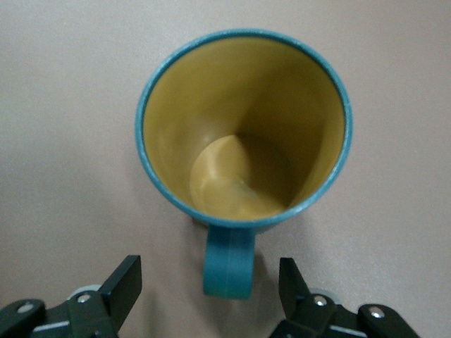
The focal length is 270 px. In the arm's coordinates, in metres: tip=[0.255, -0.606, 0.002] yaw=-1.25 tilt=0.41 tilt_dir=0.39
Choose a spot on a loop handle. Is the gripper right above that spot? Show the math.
Loop handle: at (227, 264)
Where the gripper would land: (210, 275)
Error right in the image ≈ 0.014 m
Error up in the image ≈ 0.007 m
Image right, in the arm's axes = (cos(yaw), sin(yaw)) = (cos(-1.25), sin(-1.25)) = (0.315, -0.949)
Image up, in the arm's axes = (-sin(yaw), cos(yaw)) = (0.949, 0.315)
Move = error right × image right + error up × image up = 0.014 × (0.315, -0.949) + 0.007 × (0.949, 0.315) = (0.011, -0.011) m
Target = tip + move = (0.255, -0.606) + (0.011, -0.011) = (0.266, -0.617) m
Length of the move = √(0.011² + (-0.011)²) = 0.016 m
Lined up (within 0.02 m)? 0.016 < 0.02, so yes
